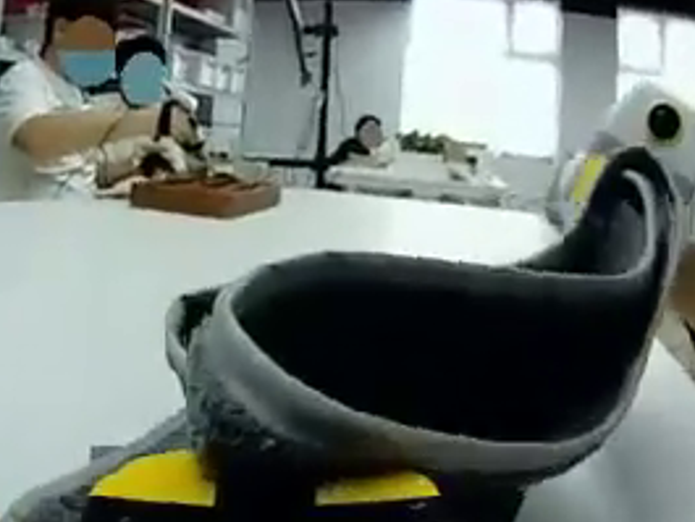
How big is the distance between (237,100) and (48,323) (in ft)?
15.44

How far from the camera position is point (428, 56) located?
572.5 centimetres

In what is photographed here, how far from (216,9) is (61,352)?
15.178ft

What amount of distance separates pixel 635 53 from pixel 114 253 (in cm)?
621.4

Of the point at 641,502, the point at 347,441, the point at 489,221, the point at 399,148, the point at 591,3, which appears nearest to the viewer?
the point at 347,441

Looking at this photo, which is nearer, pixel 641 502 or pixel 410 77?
pixel 641 502

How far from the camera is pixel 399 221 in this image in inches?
52.85

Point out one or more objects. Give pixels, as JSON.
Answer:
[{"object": "seated person", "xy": [79, 100]}, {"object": "dark grey towel", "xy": [460, 347]}]

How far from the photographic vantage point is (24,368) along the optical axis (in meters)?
0.35

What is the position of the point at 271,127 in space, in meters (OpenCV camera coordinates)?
(-0.792, -1.411, 5.707)

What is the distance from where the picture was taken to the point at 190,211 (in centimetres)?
113.3

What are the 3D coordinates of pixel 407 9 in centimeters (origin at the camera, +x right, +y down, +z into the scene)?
(74.1, -275.5, 570.3)

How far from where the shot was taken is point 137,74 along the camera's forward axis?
1.96 metres

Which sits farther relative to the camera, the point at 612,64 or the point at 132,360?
the point at 612,64

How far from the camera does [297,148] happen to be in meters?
5.67

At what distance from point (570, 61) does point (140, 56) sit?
498.6 cm

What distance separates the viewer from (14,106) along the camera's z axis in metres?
1.26

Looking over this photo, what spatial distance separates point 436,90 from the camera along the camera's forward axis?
5.76 meters
